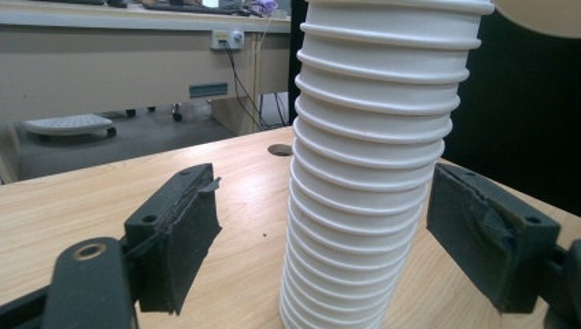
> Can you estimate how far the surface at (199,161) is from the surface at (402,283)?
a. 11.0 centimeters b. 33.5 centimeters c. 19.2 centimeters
b
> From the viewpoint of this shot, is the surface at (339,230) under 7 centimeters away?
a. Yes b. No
b
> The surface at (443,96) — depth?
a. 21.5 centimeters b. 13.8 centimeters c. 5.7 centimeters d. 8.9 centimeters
b
